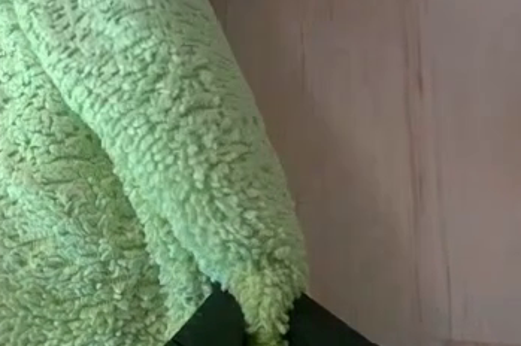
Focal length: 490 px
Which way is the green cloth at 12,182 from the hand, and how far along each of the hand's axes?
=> Left by 2.3 inches, up by 1.0 inches, forward by 0.5 inches
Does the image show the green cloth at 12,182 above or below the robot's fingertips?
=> Above
